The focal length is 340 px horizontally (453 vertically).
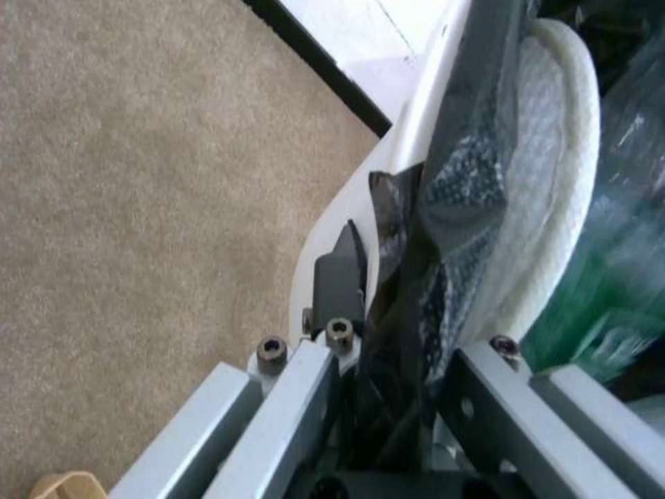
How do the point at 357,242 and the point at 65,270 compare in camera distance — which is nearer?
the point at 357,242

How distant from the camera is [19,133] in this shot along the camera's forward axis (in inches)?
15.61

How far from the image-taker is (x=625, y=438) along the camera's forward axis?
67 millimetres

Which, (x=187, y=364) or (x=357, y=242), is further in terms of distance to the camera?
(x=187, y=364)

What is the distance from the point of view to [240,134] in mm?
632

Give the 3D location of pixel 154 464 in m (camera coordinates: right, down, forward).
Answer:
(-0.033, 0.030, 0.062)

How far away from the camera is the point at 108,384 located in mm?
411

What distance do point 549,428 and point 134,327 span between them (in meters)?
0.486

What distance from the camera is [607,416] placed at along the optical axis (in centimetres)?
7.2

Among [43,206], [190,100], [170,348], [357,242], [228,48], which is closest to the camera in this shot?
[357,242]

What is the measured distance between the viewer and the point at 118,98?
486 millimetres

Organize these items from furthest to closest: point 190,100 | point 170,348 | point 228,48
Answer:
point 228,48 → point 190,100 → point 170,348

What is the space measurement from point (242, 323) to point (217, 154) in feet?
0.732

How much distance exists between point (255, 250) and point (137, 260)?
19.3 centimetres

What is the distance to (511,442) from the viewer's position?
0.071 m

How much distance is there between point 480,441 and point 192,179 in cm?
54.6

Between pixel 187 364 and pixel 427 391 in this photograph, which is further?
pixel 187 364

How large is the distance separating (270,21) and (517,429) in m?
0.796

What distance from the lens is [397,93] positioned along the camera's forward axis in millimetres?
869

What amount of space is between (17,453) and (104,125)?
1.019ft

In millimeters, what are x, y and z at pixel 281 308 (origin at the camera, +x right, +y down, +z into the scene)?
(-93, 81, 617)

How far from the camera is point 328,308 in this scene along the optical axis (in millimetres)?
106

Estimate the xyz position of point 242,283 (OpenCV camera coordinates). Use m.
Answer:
(-0.152, 0.044, 0.571)
